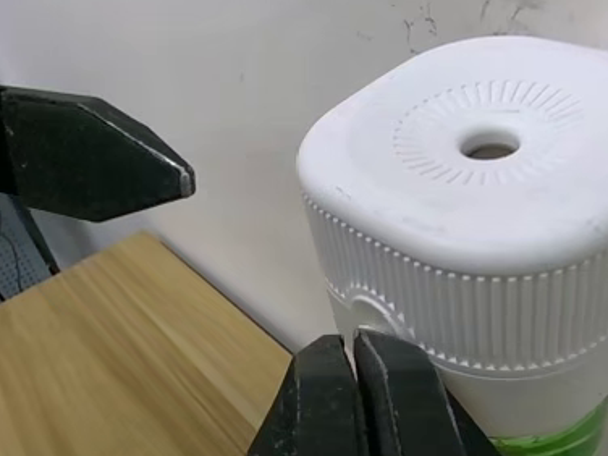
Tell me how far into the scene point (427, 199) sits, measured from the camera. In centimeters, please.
9.0 centimeters
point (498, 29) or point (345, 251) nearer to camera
Point (345, 251)
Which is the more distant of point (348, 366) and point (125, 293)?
Point (125, 293)
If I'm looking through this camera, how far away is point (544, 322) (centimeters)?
8.2 centimeters
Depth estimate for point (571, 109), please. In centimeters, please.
9.9 centimeters
